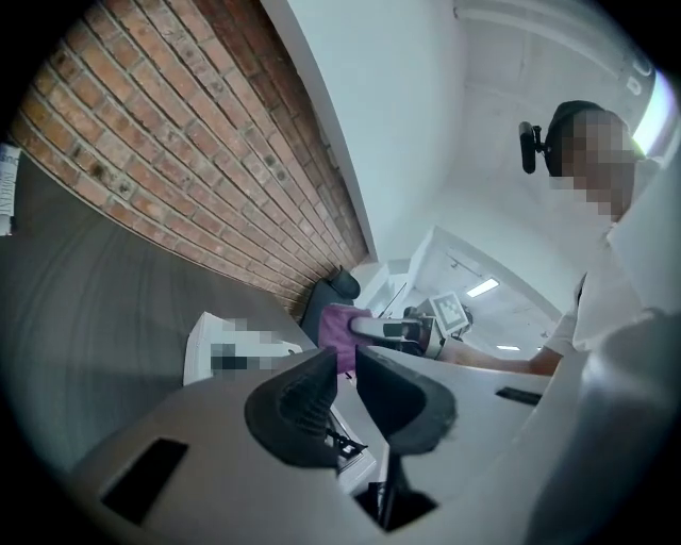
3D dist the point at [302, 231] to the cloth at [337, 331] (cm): 65.0
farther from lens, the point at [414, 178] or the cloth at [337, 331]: point at [414, 178]
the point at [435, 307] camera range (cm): 22.5
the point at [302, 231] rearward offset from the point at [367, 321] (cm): 55.0
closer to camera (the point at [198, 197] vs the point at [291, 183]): point at [198, 197]
